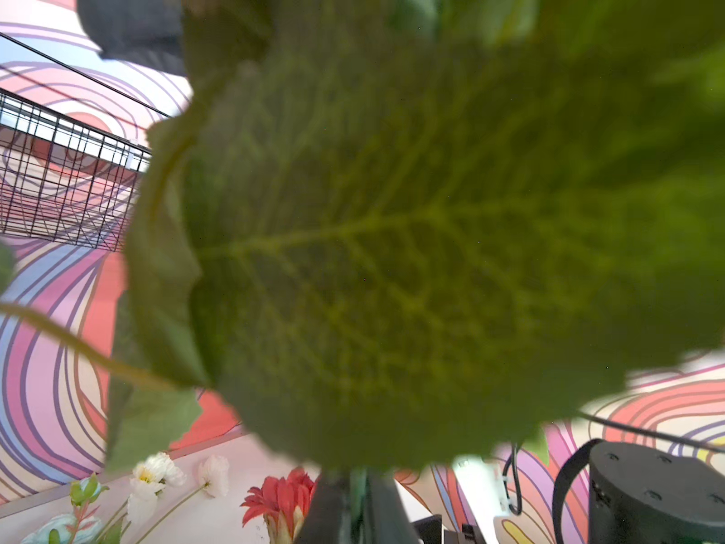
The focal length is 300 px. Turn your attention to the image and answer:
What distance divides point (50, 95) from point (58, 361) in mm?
315

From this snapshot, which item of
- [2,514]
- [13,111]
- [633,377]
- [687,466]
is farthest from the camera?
[2,514]

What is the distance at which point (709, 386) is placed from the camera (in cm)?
47.4

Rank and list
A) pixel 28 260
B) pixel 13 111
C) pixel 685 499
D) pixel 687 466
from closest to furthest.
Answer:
pixel 685 499 < pixel 687 466 < pixel 13 111 < pixel 28 260

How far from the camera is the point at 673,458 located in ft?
0.589

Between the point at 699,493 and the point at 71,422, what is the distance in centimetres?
66.0

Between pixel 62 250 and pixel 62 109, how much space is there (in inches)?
6.26

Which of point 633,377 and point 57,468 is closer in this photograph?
point 633,377

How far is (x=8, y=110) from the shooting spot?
0.283m

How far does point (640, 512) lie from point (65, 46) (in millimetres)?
609

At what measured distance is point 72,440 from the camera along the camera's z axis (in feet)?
1.446

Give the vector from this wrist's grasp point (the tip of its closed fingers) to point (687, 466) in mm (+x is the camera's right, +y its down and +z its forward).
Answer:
(180, 50, 78)

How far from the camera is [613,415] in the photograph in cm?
52.9

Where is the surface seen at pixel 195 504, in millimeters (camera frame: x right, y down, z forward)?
(-261, 339, 471)

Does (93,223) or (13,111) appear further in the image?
(93,223)

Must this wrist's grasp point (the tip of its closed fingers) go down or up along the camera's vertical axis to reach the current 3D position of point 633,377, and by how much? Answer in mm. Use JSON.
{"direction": "up", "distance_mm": 34}

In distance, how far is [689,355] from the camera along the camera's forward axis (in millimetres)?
47

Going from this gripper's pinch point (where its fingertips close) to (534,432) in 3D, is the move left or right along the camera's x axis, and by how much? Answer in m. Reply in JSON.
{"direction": "right", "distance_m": 0.033}

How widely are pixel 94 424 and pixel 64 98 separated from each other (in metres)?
0.429

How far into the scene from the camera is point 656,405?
50.2 cm

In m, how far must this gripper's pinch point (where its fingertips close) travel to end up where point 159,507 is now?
0.540

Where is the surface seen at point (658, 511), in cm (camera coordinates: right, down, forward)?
(13.7, 10.3, 14.6)

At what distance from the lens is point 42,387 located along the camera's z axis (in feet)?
1.305

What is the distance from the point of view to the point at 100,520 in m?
0.353

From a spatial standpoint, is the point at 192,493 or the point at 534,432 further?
the point at 192,493

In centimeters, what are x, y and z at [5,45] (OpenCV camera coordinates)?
(-36.7, -21.7, 29.8)

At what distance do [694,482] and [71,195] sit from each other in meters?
0.604
